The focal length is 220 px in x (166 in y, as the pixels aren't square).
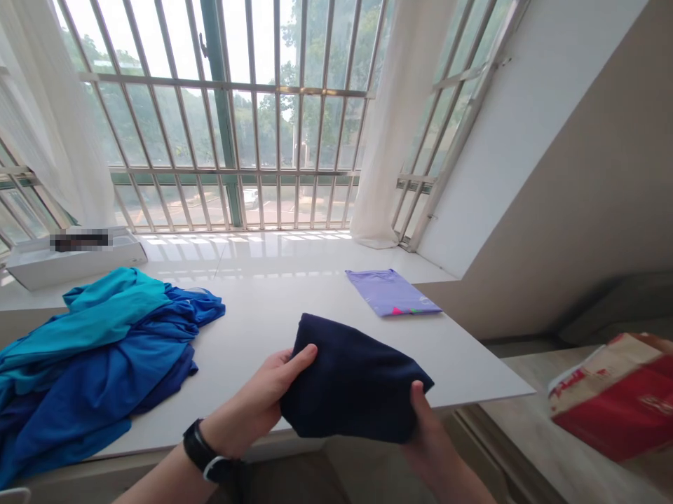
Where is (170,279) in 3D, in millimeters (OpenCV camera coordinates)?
(-1224, 271, 1410)

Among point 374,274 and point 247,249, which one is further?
point 247,249

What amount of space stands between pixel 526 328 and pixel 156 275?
2.324 m

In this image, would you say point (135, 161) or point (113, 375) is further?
point (135, 161)

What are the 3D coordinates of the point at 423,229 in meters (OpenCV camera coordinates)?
(0.382, -0.131, 1.065)

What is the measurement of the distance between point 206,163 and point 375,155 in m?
0.803

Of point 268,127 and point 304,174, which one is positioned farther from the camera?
point 304,174

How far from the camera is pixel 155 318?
36.1 cm

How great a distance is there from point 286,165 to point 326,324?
1.070 metres

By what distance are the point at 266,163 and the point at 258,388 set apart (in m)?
1.147

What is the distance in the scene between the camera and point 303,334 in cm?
28.5

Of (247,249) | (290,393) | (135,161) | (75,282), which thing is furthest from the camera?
(247,249)

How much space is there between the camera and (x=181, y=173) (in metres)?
0.931

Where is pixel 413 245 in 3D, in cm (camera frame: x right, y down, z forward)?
(36.0, -3.8, 113.7)

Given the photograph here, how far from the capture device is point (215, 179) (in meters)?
1.026

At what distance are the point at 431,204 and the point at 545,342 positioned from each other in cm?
125.3

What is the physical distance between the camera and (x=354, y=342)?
0.291 metres

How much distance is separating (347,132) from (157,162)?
91.9cm

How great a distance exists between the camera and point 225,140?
3.072 ft

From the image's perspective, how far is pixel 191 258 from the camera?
4.224ft

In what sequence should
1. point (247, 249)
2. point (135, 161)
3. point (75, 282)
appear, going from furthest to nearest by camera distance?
point (247, 249)
point (135, 161)
point (75, 282)

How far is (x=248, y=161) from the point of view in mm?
1001

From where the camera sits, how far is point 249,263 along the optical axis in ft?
4.705
